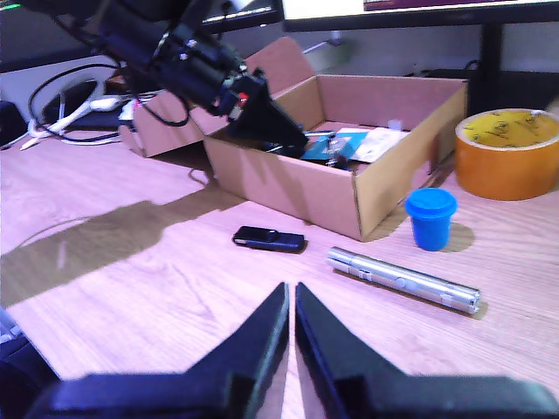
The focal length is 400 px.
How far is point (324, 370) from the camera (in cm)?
8.1
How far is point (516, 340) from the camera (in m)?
0.243
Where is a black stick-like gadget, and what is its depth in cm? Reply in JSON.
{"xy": [269, 238], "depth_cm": 36.0}
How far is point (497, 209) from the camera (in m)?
0.345
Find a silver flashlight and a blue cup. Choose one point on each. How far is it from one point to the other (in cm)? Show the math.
Silver flashlight: pixel (403, 278), depth ≈ 28.1 cm
Blue cup: pixel (431, 218), depth ≈ 29.4 cm
Gap in the image plane ≈ 4.9 cm
Depth gap = 29.4 - 28.1 = 1.3 cm
Straight-line distance = sqrt(gap in the image plane^2 + depth gap^2) = sqrt(4.9^2 + 1.3^2) = 5.1 cm
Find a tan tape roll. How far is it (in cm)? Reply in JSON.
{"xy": [506, 153], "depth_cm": 32.7}
